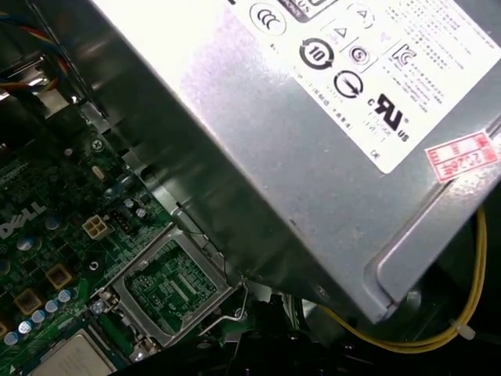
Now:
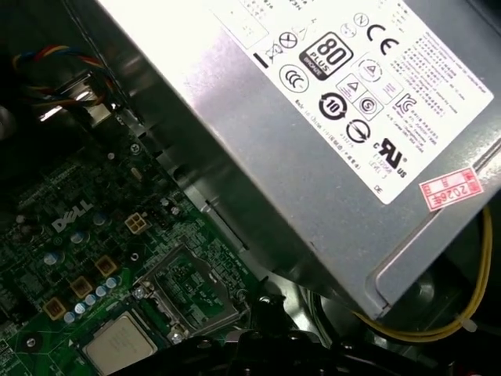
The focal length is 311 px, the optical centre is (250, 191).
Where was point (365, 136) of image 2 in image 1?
[358, 91]
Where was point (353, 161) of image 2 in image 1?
[343, 120]
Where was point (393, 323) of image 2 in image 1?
[381, 332]
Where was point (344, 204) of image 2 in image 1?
[333, 173]
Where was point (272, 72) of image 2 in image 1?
[241, 10]
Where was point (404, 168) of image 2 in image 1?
[406, 131]
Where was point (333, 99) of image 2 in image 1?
[316, 46]
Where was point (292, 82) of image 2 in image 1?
[265, 23]
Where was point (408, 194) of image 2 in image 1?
[412, 162]
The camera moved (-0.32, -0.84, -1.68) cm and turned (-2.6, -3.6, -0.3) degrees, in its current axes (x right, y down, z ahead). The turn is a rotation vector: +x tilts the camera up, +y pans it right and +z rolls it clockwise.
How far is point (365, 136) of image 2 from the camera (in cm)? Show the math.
Same point in image 1: (358, 91)
Lens distortion: small
With the camera's turn undone = (358, 91) rotated by (2.6, 3.6, 0.3) degrees = (383, 73)
Shift in y = 73 - 136 = -63 px
Pixels from centre = 73 - 191 = -118 px
Depth = (focal length * move down - pixels from centre * move ahead) / shift = (311 * (-0.84) - (-118) * (-1.68)) / (-63) = (-261.24 - 198.24) / (-63) = -459.48 / (-63) = 7.3 cm
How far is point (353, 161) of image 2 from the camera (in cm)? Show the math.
Same point in image 1: (343, 120)
Lens distortion: small
With the camera's turn undone = (343, 120) rotated by (2.6, 3.6, 0.3) degrees = (366, 104)
Shift in y = 104 - 161 = -57 px
Pixels from centre = 104 - 191 = -87 px
Depth = (focal length * move down - pixels from centre * move ahead) / shift = (311 * (-0.84) - (-87) * (-1.68)) / (-57) = (-261.24 - 146.16) / (-57) = -407.4 / (-57) = 7.1 cm
